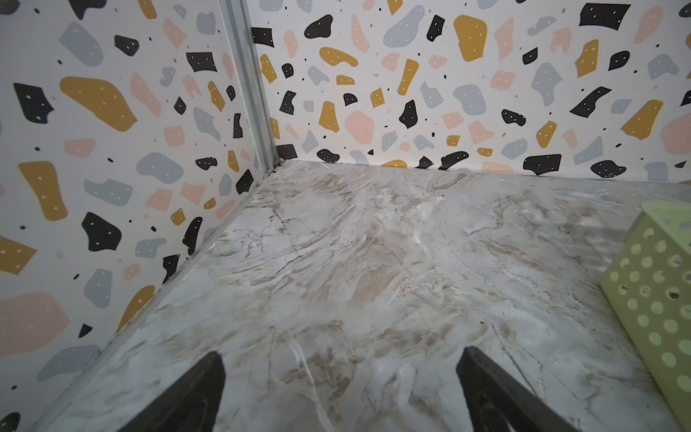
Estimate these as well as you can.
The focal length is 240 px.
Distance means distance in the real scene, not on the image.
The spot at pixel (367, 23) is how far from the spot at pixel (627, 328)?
About 45.7cm, straight-line.

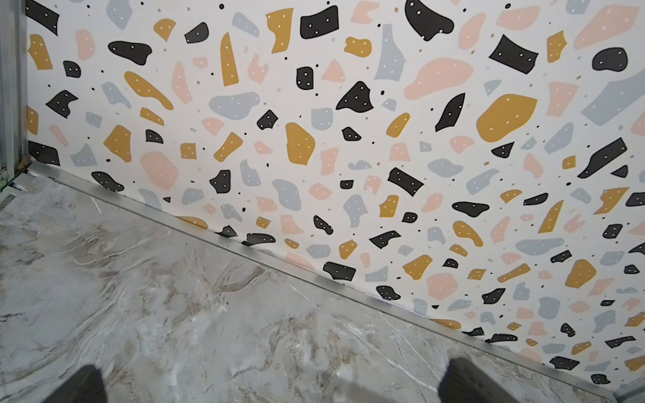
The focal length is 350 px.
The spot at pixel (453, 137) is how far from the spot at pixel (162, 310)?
About 41.4cm, straight-line.

